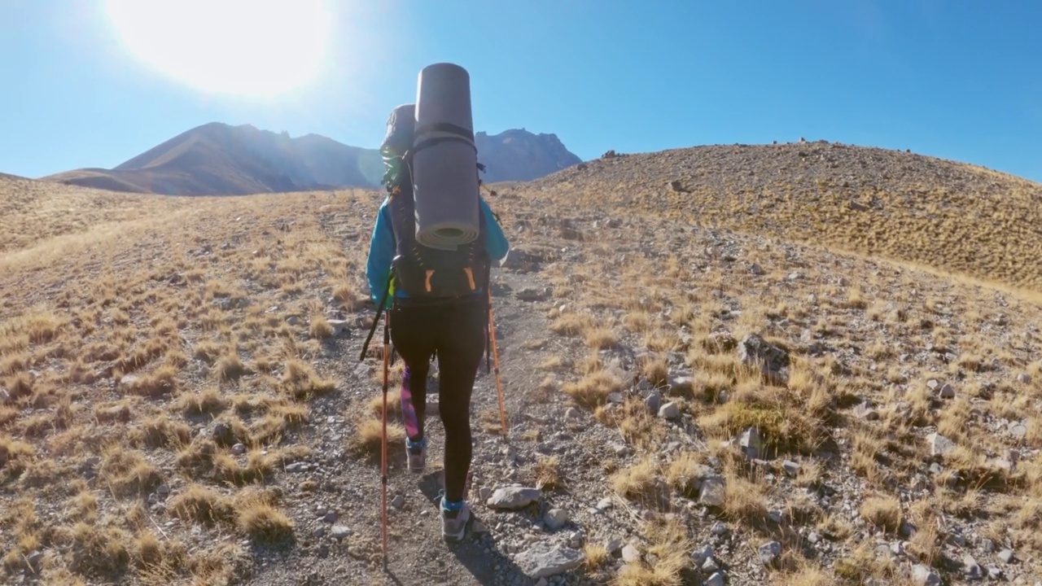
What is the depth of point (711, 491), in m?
4.484
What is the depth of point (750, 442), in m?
5.207
